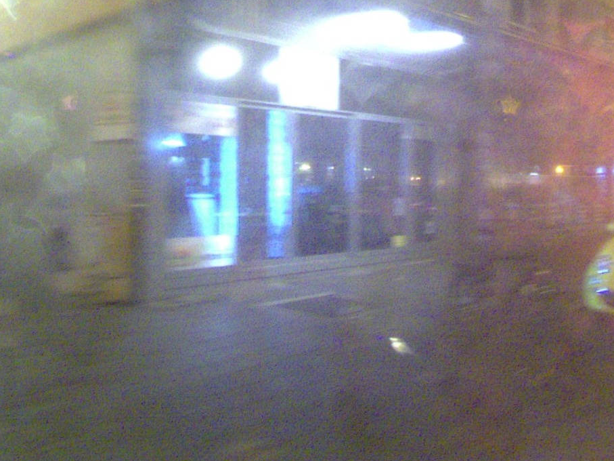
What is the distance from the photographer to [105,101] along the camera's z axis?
8.42 m

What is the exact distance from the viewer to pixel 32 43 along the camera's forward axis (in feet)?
31.8

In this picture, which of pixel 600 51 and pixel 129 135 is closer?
pixel 129 135

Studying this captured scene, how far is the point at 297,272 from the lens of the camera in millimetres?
10175

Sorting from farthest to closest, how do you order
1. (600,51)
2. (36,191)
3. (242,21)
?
(600,51) → (36,191) → (242,21)

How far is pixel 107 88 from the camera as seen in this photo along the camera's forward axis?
8314 millimetres

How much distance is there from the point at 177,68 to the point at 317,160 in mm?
7472

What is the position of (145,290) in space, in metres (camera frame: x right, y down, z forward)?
(-1.97, 0.71, 8.06)

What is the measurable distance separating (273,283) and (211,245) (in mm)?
1224

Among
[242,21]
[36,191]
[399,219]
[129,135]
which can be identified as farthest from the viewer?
[399,219]

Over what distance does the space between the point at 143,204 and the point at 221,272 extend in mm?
1576

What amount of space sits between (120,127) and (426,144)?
6885 millimetres

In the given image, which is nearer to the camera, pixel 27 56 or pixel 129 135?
pixel 129 135

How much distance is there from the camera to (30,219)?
32.5 ft

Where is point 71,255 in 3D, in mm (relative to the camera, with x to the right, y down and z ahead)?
(-3080, 325, 8486)

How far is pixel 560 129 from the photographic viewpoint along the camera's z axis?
17.2m

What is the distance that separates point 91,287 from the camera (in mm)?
8215

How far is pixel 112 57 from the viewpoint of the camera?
822cm

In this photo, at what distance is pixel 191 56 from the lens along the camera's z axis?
8.41 metres

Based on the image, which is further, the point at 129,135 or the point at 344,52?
the point at 344,52

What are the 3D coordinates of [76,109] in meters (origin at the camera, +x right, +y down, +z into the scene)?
(-3.20, -1.61, 8.92)

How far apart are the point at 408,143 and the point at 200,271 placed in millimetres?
5199

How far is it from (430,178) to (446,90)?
1.63m
